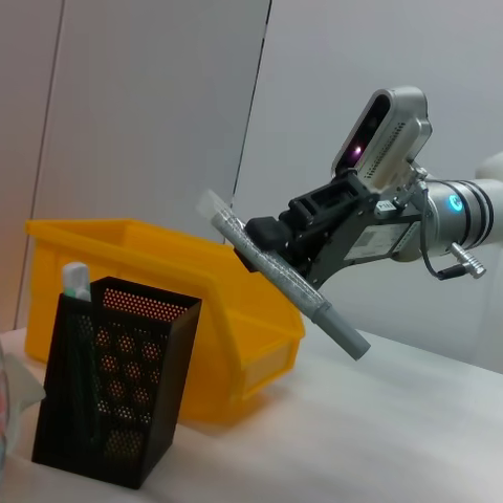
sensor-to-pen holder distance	396 millimetres
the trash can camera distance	485 millimetres
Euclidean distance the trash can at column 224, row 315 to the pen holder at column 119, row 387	110 millimetres
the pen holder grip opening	97 millimetres
